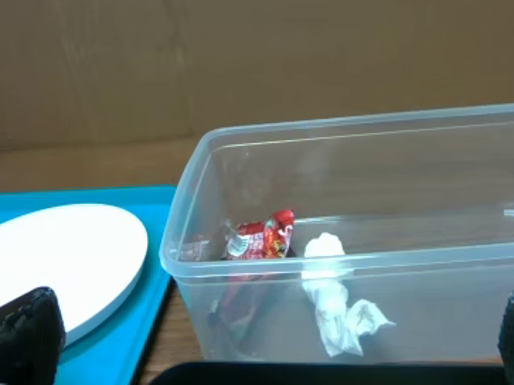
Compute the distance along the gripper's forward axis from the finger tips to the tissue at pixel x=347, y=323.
13.8 centimeters
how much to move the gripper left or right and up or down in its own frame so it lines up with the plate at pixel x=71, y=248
left 19.5 centimeters, then down 19.2 centimeters
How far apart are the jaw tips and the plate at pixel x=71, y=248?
38.7 centimeters
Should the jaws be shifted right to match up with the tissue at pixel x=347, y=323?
yes
